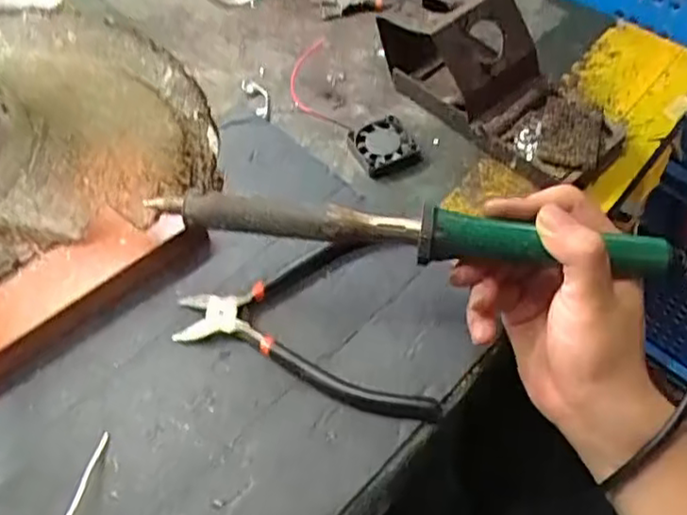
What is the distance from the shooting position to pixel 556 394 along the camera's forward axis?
354 mm

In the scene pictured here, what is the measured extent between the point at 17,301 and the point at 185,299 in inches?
3.59

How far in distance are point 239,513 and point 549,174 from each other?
0.925ft

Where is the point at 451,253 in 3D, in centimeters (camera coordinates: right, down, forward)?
(5.4, -0.2, 34.5)

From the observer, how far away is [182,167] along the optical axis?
1.275 feet

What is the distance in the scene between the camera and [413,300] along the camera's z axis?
1.356ft

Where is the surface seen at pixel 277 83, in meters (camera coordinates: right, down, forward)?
(-0.050, -0.133, 0.529)

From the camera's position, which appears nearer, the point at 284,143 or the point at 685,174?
the point at 284,143

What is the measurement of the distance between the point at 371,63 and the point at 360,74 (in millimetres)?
14

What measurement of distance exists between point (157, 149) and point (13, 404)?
16.0 centimetres

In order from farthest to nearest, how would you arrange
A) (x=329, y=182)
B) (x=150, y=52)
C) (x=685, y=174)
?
1. (x=685, y=174)
2. (x=329, y=182)
3. (x=150, y=52)

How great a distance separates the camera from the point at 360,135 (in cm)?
48.6

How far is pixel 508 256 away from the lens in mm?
345

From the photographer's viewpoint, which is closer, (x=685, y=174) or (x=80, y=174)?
(x=80, y=174)

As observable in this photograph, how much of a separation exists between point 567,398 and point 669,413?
50 mm

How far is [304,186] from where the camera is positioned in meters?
0.476

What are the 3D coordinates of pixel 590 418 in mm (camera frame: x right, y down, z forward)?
(124, 81, 340)

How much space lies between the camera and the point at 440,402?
0.374 metres

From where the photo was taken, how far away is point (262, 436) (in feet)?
1.209

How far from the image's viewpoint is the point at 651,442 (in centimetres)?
33.6

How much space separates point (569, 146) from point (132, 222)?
11.05 inches

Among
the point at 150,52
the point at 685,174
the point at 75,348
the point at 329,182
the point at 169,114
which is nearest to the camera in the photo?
the point at 150,52

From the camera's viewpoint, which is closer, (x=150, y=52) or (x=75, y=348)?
(x=150, y=52)
